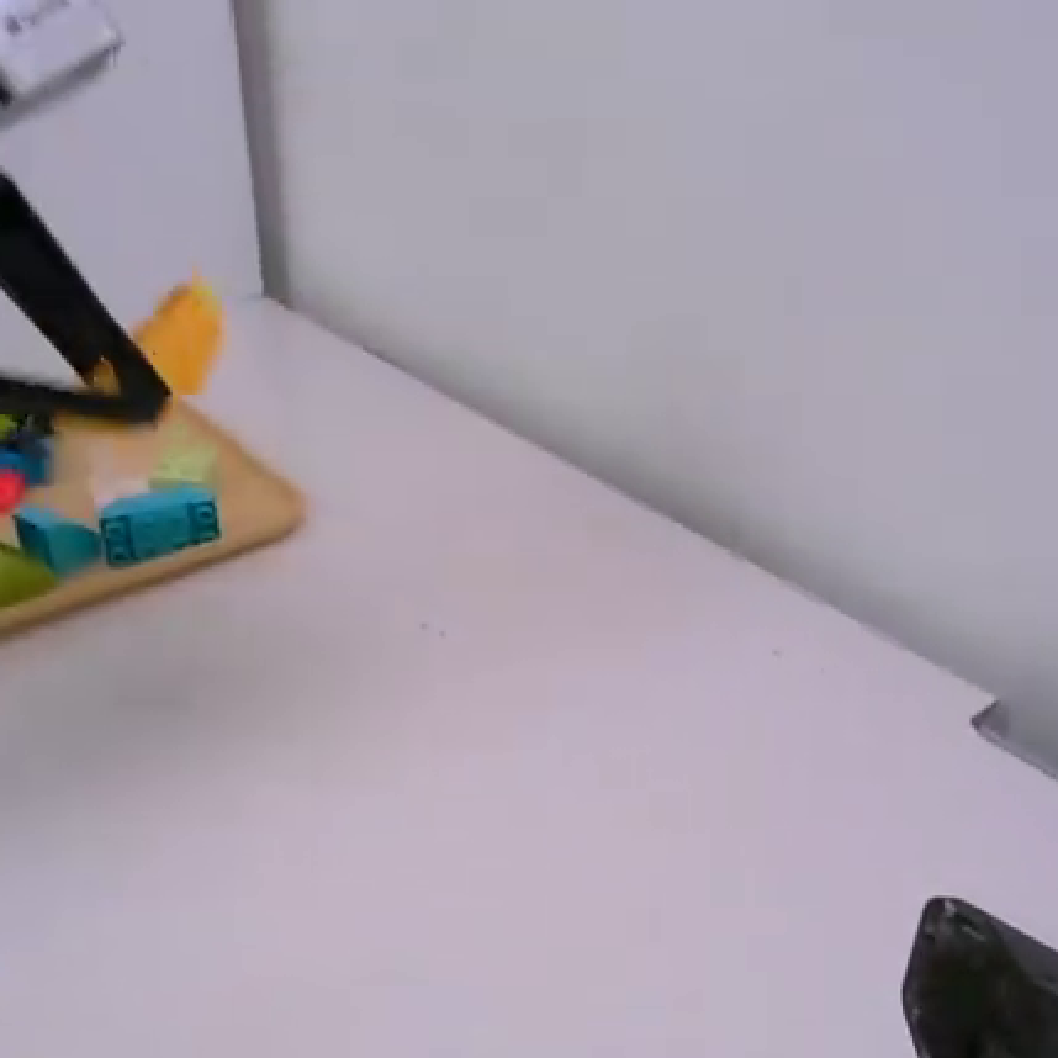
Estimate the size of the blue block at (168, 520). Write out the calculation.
Real size ~ 6.1 cm
Edge pixels: (103, 537), (215, 509)
Size in pixels = sqrt((215 - 103)**2 + (537 - 509)**2) = 115 px
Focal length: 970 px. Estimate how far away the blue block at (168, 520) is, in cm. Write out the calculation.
Depth = focal length * real size / size in pixels = 970 * 6.1 / 115 = 51.5 cm
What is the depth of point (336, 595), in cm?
51.1
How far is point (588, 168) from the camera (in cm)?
57.5
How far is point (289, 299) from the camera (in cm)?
91.5
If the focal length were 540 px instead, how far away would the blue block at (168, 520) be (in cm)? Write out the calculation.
Depth = focal length * real size / size in pixels = 540 * 6.1 / 115 = 28.6 cm
